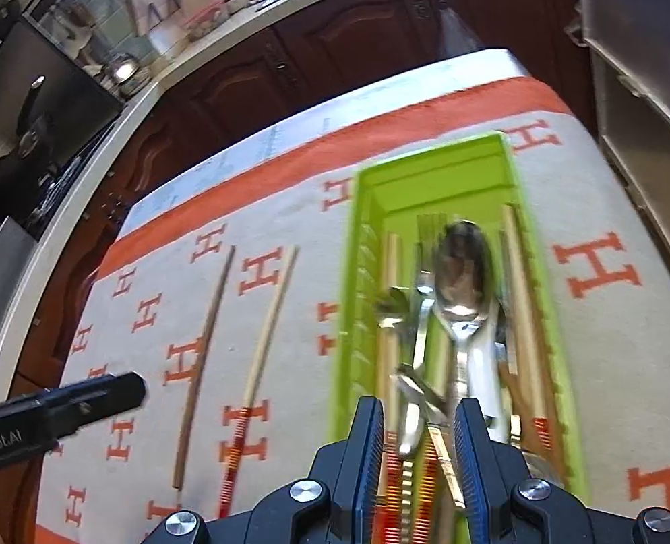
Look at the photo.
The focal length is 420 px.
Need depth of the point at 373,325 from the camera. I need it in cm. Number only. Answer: 26.3
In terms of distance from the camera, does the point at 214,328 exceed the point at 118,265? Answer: No
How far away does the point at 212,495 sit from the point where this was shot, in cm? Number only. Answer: 26.1
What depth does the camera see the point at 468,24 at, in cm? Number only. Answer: 84.7
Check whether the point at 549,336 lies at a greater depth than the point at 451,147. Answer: No
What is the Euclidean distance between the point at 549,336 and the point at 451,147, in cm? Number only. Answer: 16.6
